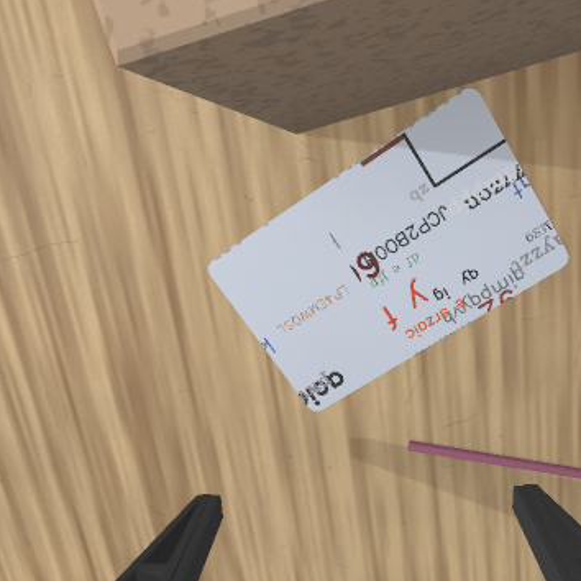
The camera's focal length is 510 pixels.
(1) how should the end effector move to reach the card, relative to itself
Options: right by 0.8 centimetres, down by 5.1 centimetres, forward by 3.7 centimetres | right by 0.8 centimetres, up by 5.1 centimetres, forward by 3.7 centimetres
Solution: right by 0.8 centimetres, up by 5.1 centimetres, forward by 3.7 centimetres
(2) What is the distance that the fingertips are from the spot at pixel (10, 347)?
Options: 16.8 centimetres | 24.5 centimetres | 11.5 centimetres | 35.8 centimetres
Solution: 11.5 centimetres
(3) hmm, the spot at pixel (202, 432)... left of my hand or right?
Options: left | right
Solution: left
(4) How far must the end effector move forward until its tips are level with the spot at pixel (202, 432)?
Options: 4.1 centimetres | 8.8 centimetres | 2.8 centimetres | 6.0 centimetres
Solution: 4.1 centimetres
